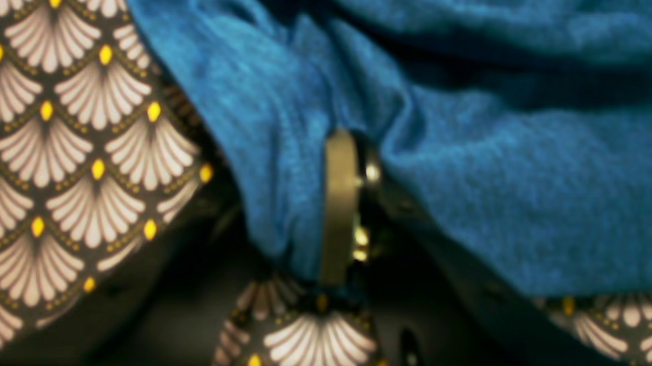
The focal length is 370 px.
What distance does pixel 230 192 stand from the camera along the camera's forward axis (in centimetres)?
9.3

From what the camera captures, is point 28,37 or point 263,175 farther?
point 28,37

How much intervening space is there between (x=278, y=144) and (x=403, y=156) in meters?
0.035

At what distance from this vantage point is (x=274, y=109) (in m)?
0.101

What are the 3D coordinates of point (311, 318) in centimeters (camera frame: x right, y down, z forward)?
(-0.5, 4.3, 11.8)

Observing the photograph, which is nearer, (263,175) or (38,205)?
(263,175)

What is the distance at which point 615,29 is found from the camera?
4.00 inches

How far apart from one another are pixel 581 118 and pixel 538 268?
0.045m

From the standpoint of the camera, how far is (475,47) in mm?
105

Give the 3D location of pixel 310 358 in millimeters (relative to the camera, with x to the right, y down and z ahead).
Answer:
(-5, 55, 117)

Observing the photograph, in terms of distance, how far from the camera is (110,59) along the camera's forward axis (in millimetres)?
120

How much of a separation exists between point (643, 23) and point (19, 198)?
0.198 meters

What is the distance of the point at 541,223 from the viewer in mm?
106

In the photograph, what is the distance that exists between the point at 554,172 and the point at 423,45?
0.167 ft

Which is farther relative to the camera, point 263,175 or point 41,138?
point 41,138

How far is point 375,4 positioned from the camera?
4.07 inches

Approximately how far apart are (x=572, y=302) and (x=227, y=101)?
0.381ft

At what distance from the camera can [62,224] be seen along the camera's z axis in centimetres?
11.9

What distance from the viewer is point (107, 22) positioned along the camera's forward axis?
12.0 centimetres

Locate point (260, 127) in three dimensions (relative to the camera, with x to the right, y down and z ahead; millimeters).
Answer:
(-18, -15, 99)

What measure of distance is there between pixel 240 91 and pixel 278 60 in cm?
1.5
